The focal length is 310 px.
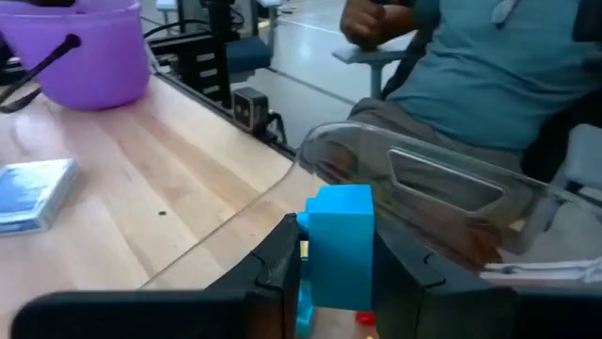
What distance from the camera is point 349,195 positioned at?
108 millimetres

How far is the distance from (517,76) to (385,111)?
0.967 feet

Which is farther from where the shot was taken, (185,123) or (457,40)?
(457,40)

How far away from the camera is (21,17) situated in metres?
0.36

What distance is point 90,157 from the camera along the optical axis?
0.37 m

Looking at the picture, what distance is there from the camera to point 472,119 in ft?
2.27

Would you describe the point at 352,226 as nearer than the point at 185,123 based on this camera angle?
Yes

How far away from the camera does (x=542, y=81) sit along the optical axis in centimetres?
62.0

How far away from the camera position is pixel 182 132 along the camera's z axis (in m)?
0.42

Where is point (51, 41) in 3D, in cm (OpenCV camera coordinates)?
(-31.6, -16.3, 37.7)

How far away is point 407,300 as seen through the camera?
0.07m

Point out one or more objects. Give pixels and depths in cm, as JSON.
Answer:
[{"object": "blue brick", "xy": [339, 239], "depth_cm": 9.3}]

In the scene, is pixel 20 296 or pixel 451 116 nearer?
pixel 20 296

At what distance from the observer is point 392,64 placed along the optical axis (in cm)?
99.4

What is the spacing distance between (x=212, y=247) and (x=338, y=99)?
99.75 inches

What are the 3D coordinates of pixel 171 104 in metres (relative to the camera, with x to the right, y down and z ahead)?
(-0.212, -0.108, 0.488)

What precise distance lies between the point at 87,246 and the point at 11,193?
9.9 cm

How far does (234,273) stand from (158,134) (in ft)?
1.32
